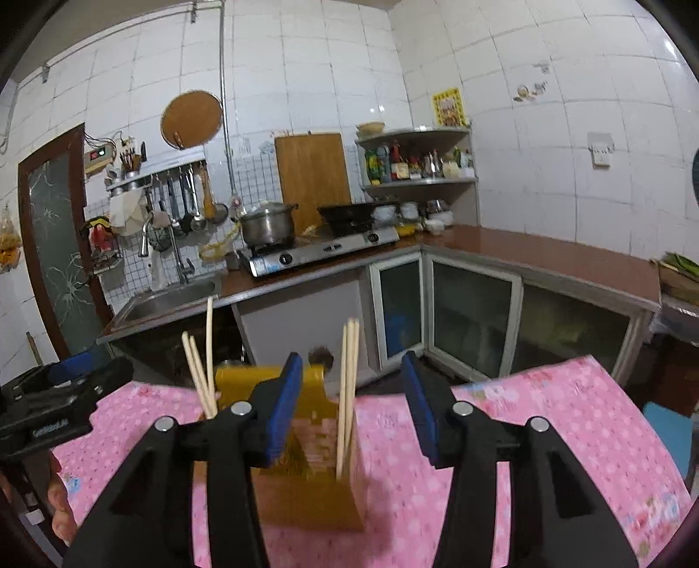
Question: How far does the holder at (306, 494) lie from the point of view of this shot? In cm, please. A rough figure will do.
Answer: 16 centimetres, roughly.

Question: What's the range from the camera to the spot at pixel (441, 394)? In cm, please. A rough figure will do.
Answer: Around 8 centimetres.

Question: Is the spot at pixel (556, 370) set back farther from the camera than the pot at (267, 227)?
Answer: nope

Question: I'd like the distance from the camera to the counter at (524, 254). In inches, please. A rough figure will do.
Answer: 37 inches, roughly.

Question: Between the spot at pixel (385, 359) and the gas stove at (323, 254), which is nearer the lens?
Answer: the gas stove at (323, 254)

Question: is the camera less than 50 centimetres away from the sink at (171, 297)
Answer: nope

